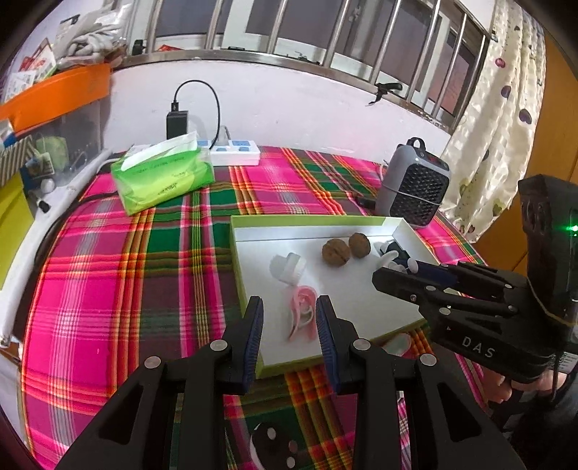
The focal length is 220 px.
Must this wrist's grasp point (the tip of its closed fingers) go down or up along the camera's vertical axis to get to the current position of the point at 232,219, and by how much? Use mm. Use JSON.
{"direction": "up", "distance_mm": 60}

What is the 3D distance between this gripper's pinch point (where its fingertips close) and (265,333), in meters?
0.056

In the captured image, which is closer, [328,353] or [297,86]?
[328,353]

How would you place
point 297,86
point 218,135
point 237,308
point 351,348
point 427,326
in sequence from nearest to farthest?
point 351,348 < point 237,308 < point 427,326 < point 218,135 < point 297,86

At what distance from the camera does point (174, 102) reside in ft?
0.938

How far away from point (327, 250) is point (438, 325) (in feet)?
0.485

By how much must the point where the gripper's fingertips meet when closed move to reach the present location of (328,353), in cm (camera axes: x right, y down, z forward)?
(1.6, 0.8, -5.0)

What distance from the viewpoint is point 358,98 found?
0.461 meters

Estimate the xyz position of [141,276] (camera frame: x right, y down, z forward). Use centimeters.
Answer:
(-14.0, 2.9, 17.7)

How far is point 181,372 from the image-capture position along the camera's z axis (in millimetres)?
65

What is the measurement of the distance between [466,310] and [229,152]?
1.269ft

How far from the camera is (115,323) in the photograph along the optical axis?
138mm

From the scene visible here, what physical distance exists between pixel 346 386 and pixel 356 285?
6.79 inches

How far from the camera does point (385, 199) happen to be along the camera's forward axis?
0.312 meters

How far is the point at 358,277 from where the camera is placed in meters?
0.237

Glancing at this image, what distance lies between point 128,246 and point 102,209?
98 mm

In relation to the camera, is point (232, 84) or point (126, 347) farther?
point (232, 84)

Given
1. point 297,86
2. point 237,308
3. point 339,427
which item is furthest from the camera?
point 297,86

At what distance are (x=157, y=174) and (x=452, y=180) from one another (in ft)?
2.881

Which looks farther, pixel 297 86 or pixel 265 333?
pixel 297 86

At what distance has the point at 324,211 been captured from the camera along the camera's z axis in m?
0.315

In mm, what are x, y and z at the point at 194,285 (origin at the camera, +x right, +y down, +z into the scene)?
(-85, 36, 187)

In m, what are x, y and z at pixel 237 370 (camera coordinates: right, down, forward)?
(-0.018, 0.044, 0.069)

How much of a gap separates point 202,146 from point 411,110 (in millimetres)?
588

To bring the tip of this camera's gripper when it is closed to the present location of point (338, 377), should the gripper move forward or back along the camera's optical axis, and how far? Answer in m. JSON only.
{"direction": "back", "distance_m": 0.064}

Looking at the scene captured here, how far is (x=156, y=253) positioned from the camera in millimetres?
200

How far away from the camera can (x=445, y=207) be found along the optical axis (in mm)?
678
